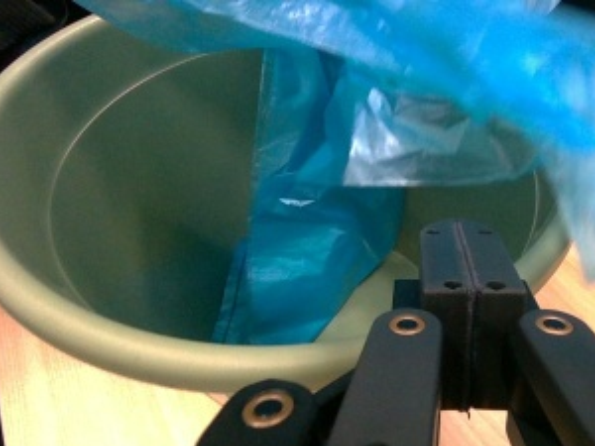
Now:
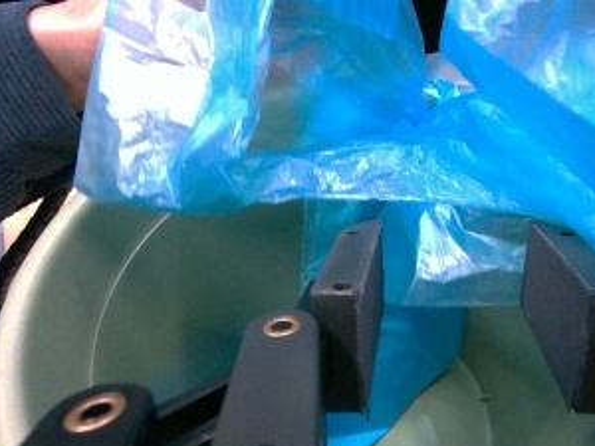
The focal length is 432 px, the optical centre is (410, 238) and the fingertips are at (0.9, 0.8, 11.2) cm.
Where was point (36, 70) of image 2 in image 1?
out of view
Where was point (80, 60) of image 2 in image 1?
out of view
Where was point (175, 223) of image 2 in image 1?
[142, 87]
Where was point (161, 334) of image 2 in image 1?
[117, 215]
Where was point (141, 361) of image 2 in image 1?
[97, 243]
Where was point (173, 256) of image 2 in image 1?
[135, 126]
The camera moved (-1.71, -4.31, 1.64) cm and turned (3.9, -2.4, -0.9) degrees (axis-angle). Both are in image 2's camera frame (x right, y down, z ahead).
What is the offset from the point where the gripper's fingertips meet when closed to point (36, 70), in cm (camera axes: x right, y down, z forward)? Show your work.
Same point in image 1: out of view, so can't triangulate
Depth by eye ≈ 22.2 cm
Right of the camera ≈ -19.4 cm
Down from the camera ≈ -8.8 cm
Offset = (right, down, depth) − fingertips = (-19.4, -8.8, 22.2) − (0.9, 0.8, 11.2) = (-20.3, -9.6, 11.0) cm
Would the fingertips close on that exact spot? no
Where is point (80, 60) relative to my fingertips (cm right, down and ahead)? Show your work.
Same point in image 1: out of view, so can't triangulate
Depth by eye ≈ 22.2 cm
Right of the camera ≈ -17.2 cm
Down from the camera ≈ -9.3 cm
Offset = (right, down, depth) − fingertips = (-17.2, -9.3, 22.2) − (0.9, 0.8, 11.2) = (-18.1, -10.1, 11.0) cm
Would the fingertips close on that exact spot? no
